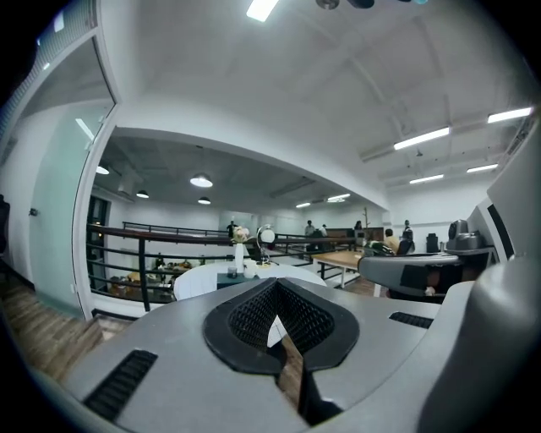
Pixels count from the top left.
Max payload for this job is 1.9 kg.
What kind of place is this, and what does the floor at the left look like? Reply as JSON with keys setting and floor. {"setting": "indoor, office-like open space", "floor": "wood-look planks"}
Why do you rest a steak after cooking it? Resting lets the juices settle back through the meat so fewer run out when you cut it.
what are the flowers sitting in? a white vase
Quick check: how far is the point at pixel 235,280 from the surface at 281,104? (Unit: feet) 9
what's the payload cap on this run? The payload cap is 1.9 kg.
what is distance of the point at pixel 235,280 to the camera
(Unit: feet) 2
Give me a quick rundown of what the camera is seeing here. It's a fisheye view of an indoor space with white walls, bright ceiling lights and dark railings, with a grey and black gripper filling the foreground. Beyond the gripper there's a white table with flowers on it, and a glass door stands to the left. A few people are visible in the background towards the right.
